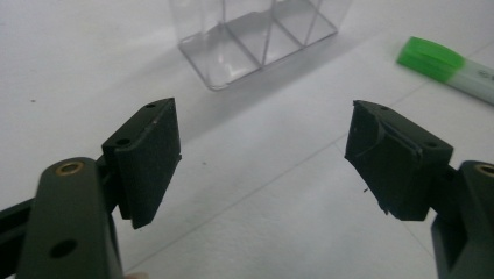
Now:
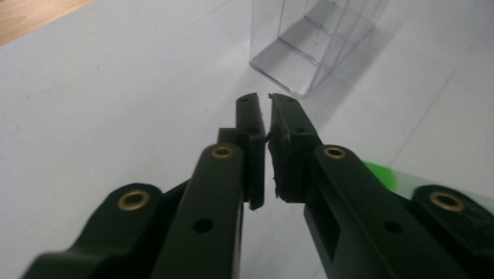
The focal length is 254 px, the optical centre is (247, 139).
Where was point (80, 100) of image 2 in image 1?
out of view
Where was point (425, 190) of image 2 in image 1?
on the gripper
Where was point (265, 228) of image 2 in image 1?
[346, 75]
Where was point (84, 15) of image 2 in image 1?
out of view
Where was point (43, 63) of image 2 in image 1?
out of view
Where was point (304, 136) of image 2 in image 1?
on the gripper
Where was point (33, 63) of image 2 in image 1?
out of view
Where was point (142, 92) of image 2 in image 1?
out of view
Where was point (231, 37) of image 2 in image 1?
out of view
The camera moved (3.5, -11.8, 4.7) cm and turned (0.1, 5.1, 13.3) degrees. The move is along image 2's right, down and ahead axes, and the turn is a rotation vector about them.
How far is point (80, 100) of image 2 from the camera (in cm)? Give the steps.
Match in image 1: out of view, so can't triangulate
Estimated depth ≈ 19.3 cm
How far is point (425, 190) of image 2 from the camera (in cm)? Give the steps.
Match in image 1: it moves with the camera, so can't triangulate
Estimated depth ≈ 6.6 cm
